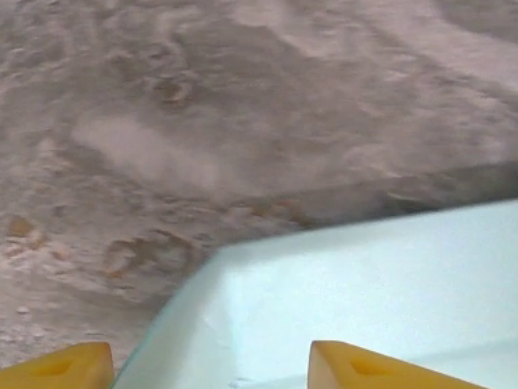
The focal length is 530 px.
distance from camera to the box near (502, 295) (inches) = 5.1
the box left/right from fingers (inches; positive means right) = 2.8
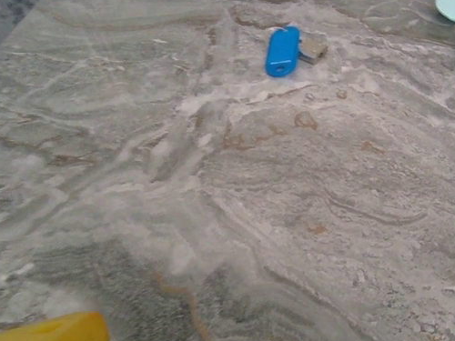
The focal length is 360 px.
distance from camera to the blue key tag (inches) = 9.8
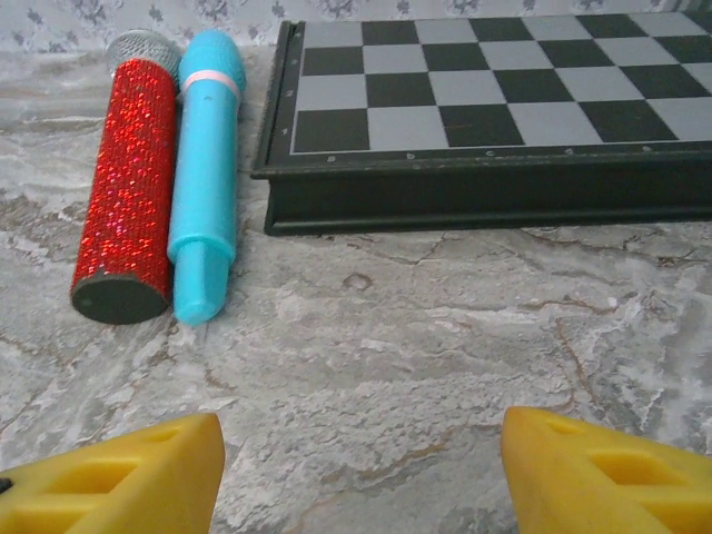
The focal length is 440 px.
distance from camera to the blue tube (inches) = 8.3
